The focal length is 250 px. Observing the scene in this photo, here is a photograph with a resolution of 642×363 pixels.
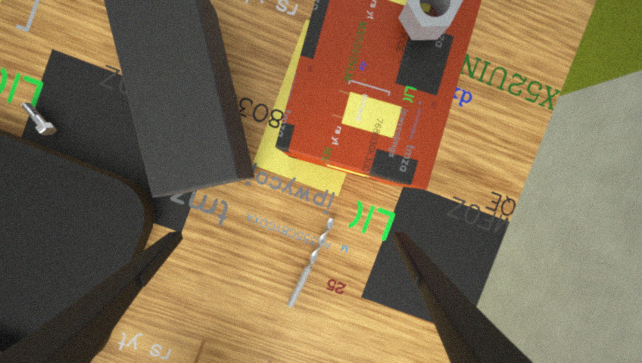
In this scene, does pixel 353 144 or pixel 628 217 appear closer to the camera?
pixel 353 144

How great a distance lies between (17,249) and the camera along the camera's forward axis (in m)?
0.165

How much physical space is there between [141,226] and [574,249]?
614 millimetres

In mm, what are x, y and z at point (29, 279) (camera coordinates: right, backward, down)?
(-196, -166, 66)

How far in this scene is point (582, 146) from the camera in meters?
0.470

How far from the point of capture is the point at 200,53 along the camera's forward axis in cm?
13.2

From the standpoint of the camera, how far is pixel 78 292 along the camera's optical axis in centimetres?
16.7

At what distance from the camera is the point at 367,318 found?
176mm

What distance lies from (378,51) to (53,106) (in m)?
0.214

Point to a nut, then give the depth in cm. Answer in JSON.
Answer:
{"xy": [425, 23], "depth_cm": 9.7}

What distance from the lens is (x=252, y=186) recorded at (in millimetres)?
171

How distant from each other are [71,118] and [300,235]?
0.174 m

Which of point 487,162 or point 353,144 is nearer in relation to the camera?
point 353,144

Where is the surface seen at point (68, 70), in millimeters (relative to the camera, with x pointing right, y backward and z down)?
(-170, -166, -75)

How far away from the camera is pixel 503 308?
507mm

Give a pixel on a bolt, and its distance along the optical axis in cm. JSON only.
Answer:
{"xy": [38, 120], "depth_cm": 16.0}

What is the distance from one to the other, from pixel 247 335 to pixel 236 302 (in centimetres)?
2.5

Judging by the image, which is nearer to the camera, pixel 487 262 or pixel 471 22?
pixel 471 22

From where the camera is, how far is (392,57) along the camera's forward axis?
0.107 m

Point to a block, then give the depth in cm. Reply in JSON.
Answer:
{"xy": [180, 94], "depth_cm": 13.2}

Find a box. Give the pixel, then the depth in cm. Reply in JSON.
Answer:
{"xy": [373, 91], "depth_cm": 10.7}
